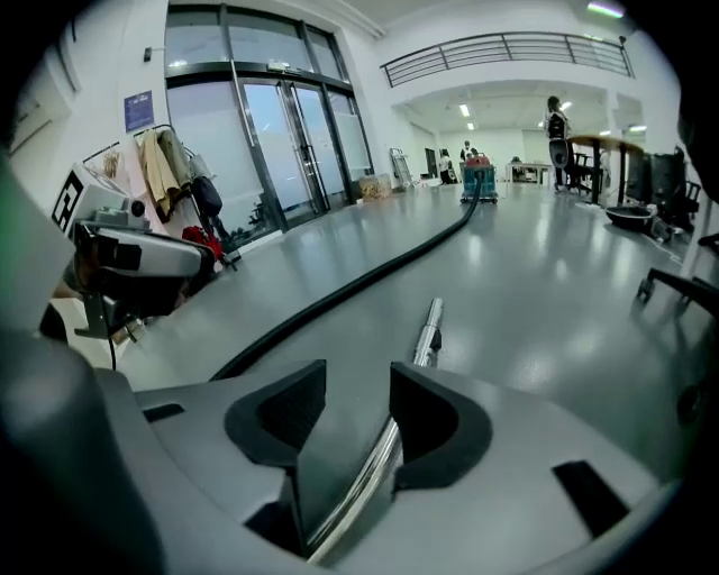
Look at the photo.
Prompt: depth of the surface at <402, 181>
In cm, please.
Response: Around 391.4cm.

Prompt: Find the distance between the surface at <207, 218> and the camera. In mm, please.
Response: Roughly 1217mm from the viewpoint.

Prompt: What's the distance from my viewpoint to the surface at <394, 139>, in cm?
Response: It's about 366.0cm away.

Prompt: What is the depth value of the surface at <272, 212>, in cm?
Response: Around 220.1cm.

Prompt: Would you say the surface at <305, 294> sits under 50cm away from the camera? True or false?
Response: false

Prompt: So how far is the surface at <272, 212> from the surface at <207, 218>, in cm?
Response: ~107.5cm

